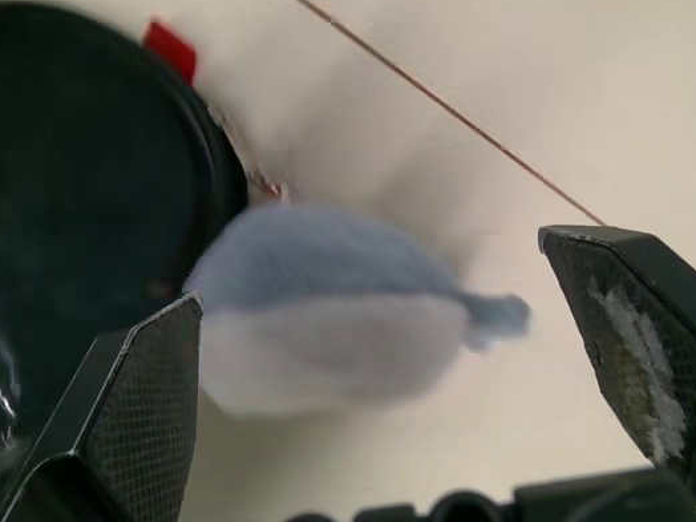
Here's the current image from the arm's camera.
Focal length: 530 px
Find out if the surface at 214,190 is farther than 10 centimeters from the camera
Yes
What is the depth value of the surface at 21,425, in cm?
Approximately 17.9 centimeters
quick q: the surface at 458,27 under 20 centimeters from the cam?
No
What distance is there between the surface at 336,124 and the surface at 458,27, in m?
Approximately 0.090 meters
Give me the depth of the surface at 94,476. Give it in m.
Approximately 0.062 meters
